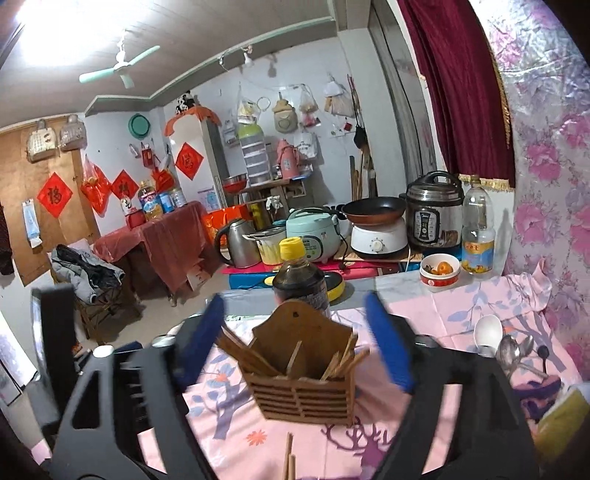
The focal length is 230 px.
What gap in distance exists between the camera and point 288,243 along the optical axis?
0.979 feet

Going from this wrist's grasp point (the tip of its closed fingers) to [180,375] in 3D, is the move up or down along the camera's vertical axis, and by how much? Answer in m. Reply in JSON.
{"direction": "down", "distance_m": 0.022}

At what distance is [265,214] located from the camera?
7.009 feet

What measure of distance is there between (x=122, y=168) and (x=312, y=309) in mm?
2895

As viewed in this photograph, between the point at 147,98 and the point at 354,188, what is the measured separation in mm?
2753

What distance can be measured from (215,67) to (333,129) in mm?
1507

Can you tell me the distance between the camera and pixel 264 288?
32.79 inches

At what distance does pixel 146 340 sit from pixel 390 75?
10.093ft

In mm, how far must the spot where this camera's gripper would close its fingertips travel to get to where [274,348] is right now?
215

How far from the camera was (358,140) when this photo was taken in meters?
2.06

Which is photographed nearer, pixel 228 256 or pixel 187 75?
pixel 228 256

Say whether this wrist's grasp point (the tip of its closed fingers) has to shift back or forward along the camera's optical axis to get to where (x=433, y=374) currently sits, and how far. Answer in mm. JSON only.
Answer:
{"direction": "back", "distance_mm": 65}

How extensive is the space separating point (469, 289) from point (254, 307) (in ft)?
2.06

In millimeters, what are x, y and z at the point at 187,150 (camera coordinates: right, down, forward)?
(-1210, -949, 2206)

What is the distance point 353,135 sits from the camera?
2.10 m

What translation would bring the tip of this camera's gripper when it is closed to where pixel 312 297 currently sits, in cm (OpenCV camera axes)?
(2.1, 4.4, 15.9)

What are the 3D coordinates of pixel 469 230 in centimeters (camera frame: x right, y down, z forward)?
(48.7, -1.4, 49.8)

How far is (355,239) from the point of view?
2.759 feet

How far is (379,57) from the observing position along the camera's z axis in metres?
1.56

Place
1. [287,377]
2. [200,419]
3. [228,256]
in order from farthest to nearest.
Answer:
1. [228,256]
2. [200,419]
3. [287,377]

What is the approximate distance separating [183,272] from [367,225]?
162.8 centimetres

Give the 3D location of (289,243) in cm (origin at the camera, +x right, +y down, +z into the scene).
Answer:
(-0.8, 1.0, 29.8)

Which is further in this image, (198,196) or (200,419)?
(198,196)

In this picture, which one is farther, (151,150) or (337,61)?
(151,150)

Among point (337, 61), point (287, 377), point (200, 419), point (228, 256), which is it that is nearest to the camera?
point (287, 377)

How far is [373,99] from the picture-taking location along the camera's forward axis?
1.75 m

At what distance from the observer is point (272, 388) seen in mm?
253
